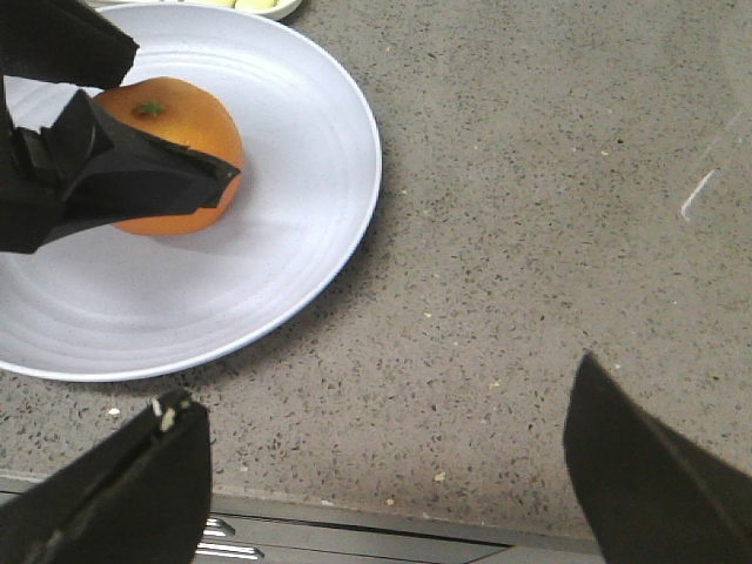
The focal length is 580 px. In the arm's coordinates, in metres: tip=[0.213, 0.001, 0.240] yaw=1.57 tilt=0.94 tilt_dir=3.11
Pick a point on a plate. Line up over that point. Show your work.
Plate: pixel (108, 304)
Spot straight below the gripper: (373, 534)
Gap right in the image ≈ -0.119 m
Gap up in the image ≈ 0.095 m
Image right, in the arm's axes = (cos(yaw), sin(yaw)) = (cos(1.57), sin(1.57)) = (0.001, 1.000)
Image up, in the arm's axes = (-sin(yaw), cos(yaw)) = (-1.000, 0.001)
Move = gap right · image right + gap up · image up = -0.119 · (0.001, 1.000) + 0.095 · (-1.000, 0.001) = (-0.095, -0.119) m
Target = tip + move = (0.213, 0.001) + (-0.095, -0.119) = (0.118, -0.118) m
Length of the move = √((-0.095)² + (-0.119)²) = 0.152 m
Already lined up (within 0.02 m)? 0.152 ≥ 0.02, so no
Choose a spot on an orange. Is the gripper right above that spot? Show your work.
Orange: pixel (162, 106)
Spot straight below the gripper: (373, 534)
Gap right in the image ≈ -0.088 m
Gap up in the image ≈ 0.154 m
Image right, in the arm's axes = (cos(yaw), sin(yaw)) = (cos(1.57), sin(1.57)) = (0.001, 1.000)
Image up, in the arm's axes = (-sin(yaw), cos(yaw)) = (-1.000, 0.001)
Move = gap right · image right + gap up · image up = -0.088 · (0.001, 1.000) + 0.154 · (-1.000, 0.001) = (-0.154, -0.088) m
Target = tip + move = (0.213, 0.001) + (-0.154, -0.088) = (0.059, -0.087) m
Length of the move = √((-0.154)² + (-0.088)²) = 0.177 m
Lined up (within 0.02 m)? 0.177 ≥ 0.02, so no
